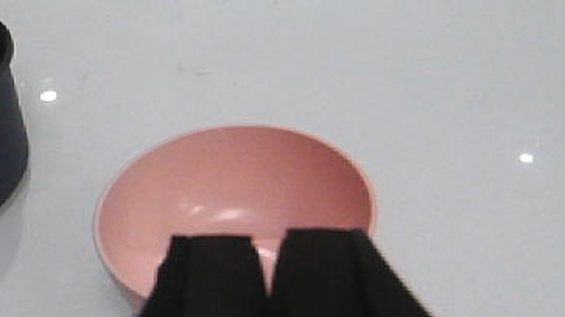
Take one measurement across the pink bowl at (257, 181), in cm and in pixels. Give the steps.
Real size ~ 13.5 cm
Edge pixels: (95, 229), (368, 183)
Size in the image = sqrt((368 - 95)**2 + (229 - 183)**2) = 277 px
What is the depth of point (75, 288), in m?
0.40
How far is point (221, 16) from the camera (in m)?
0.68
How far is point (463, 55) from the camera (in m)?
0.59
